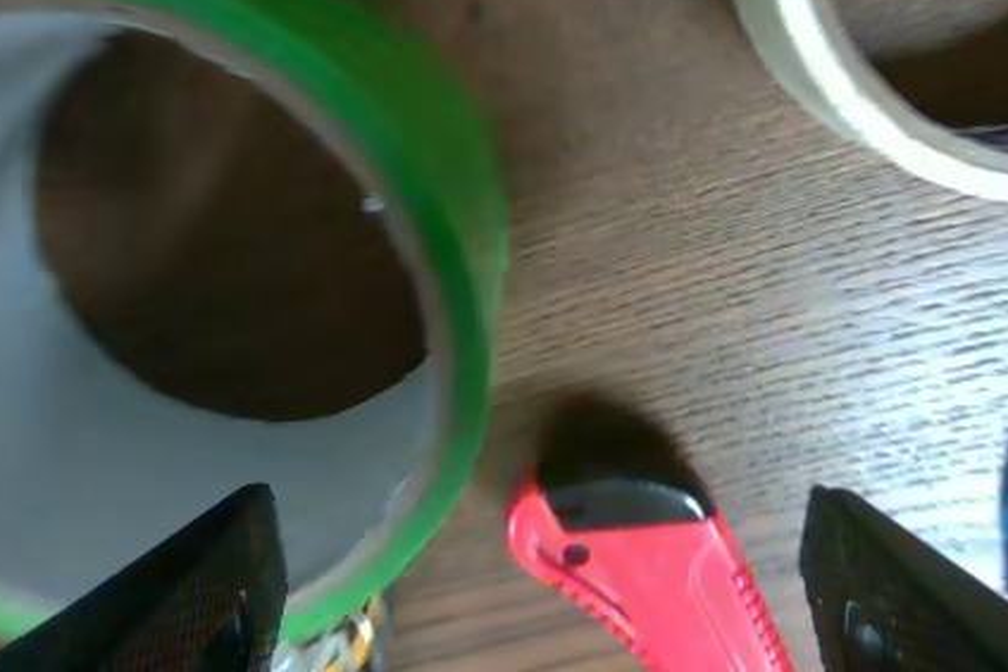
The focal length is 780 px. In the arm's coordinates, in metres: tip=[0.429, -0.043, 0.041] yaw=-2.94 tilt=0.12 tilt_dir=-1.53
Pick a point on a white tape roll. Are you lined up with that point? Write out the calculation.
White tape roll: pixel (985, 53)
Where the gripper would land: (544, 347)
Error right in the image ≈ 0.071 m
Error up in the image ≈ 0.053 m
Image right, in the arm's axes = (cos(yaw), sin(yaw)) = (cos(-2.94), sin(-2.94)) = (-0.980, -0.200)
Image up, in the arm's axes = (-sin(yaw), cos(yaw)) = (0.200, -0.980)
Move = error right × image right + error up × image up = 0.071 × (-0.980, -0.200) + 0.053 × (0.200, -0.980) = (-0.059, -0.066) m
New position = tip + move = (0.429, -0.043) + (-0.059, -0.066) = (0.370, -0.109) m
Distance to move = √((-0.059)² + (-0.066)²) = 0.089 m
Lined up (within 0.02 m)? 0.089 ≥ 0.02, so no
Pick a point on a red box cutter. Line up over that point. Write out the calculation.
Red box cutter: pixel (651, 573)
Where the gripper would land: (544, 347)
Error right in the image ≈ 0.019 m
Error up in the image ≈ -0.038 m
Image right, in the arm's axes = (cos(yaw), sin(yaw)) = (cos(-2.94), sin(-2.94)) = (-0.980, -0.200)
Image up, in the arm's axes = (-sin(yaw), cos(yaw)) = (0.200, -0.980)
Move = error right × image right + error up × image up = 0.019 × (-0.980, -0.200) + (-0.038) × (0.200, -0.980) = (-0.026, 0.033) m
New position = tip + move = (0.429, -0.043) + (-0.026, 0.033) = (0.403, -0.010) m
Distance to move = √((-0.026)² + 0.033²) = 0.042 m
Lined up before moving (within 0.02 m)? 0.042 ≥ 0.02, so no
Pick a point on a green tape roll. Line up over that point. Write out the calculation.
Green tape roll: pixel (151, 268)
Where the gripper would land: (544, 347)
Error right in the image ≈ -0.070 m
Error up in the image ≈ 0.015 m
Image right, in the arm's axes = (cos(yaw), sin(yaw)) = (cos(-2.94), sin(-2.94)) = (-0.980, -0.200)
Image up, in the arm's axes = (-sin(yaw), cos(yaw)) = (0.200, -0.980)
Move = error right × image right + error up × image up = -0.070 × (-0.980, -0.200) + 0.015 × (0.200, -0.980) = (0.072, -0.001) m
New position = tip + move = (0.429, -0.043) + (0.072, -0.001) = (0.501, -0.044) m
Distance to move = √(0.072² + (-0.001)²) = 0.072 m
Lined up before moving (within 0.02 m)? 0.072 ≥ 0.02, so no
